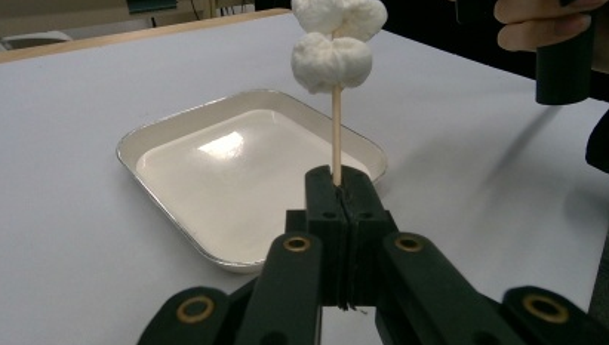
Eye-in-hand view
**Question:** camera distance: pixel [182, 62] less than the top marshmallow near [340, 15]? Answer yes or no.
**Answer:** no

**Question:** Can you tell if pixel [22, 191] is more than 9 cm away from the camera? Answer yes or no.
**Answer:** yes

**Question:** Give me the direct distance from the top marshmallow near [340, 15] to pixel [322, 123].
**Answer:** roughly 16.6 cm

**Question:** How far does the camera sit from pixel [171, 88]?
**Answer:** roughly 32.2 cm

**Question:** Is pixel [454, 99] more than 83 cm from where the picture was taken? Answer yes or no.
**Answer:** no

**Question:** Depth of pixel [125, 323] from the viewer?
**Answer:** roughly 14.7 cm

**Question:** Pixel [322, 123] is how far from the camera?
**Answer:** roughly 27.2 cm

